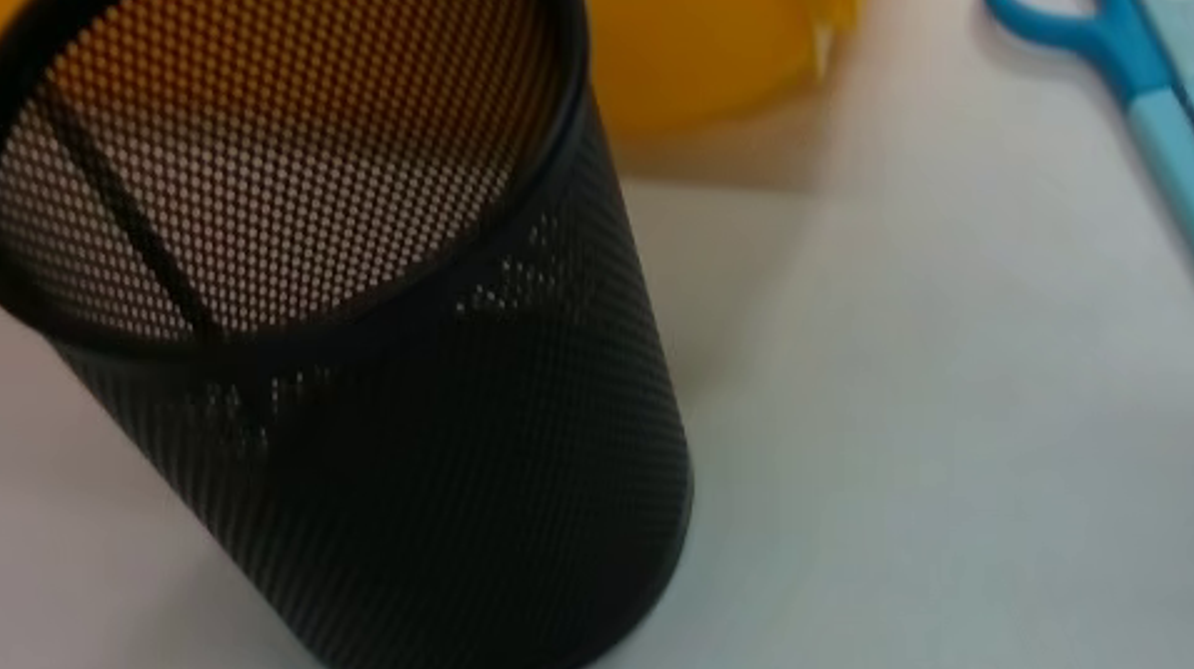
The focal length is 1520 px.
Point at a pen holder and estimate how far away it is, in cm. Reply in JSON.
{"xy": [281, 173], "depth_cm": 24.0}
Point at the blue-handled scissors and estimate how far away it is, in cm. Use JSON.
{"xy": [1145, 38], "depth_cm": 30.0}
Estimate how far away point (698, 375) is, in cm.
28.8
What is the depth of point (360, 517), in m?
0.21
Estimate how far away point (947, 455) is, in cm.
27.1
